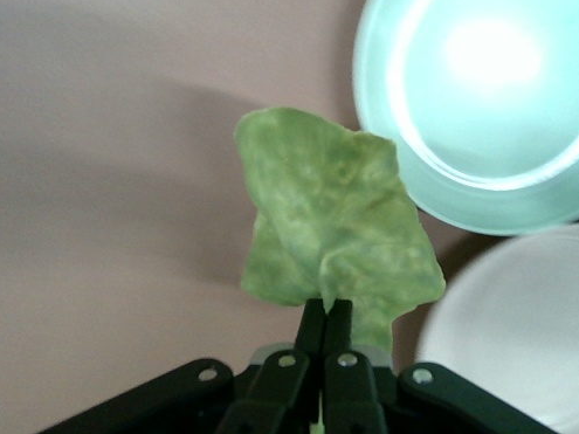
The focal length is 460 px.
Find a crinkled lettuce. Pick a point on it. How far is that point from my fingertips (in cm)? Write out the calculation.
Where the fingertips would meet: pixel (328, 340), depth ≈ 16.4 cm
Crinkled lettuce: pixel (338, 233), depth ≈ 15.4 cm
Forward = object depth − fingertip depth = 15.4 − 16.4 = -1.0 cm
Right of the fingertips ≈ 0.4 cm
Down from the fingertips ≈ -4.0 cm
Total distance = √(forward² + right² + down²) = √((-1.0)² + 0.4² + (-4.0)²) = 4.1 cm
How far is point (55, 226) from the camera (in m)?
0.27
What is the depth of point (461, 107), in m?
0.28
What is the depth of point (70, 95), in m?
0.26
